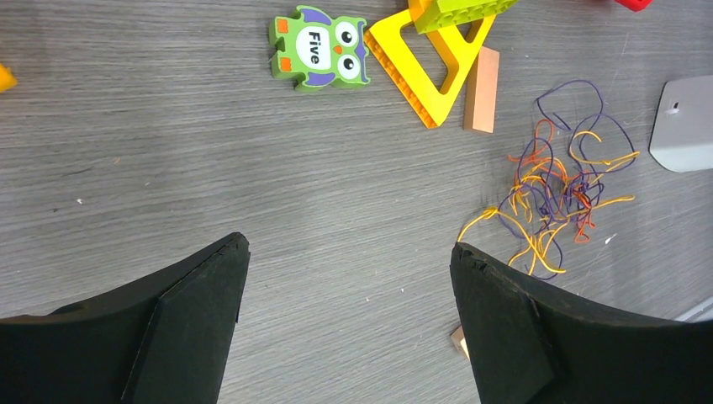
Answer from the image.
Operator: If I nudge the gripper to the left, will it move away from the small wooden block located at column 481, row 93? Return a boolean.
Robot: True
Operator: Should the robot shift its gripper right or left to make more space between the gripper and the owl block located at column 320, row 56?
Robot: Right
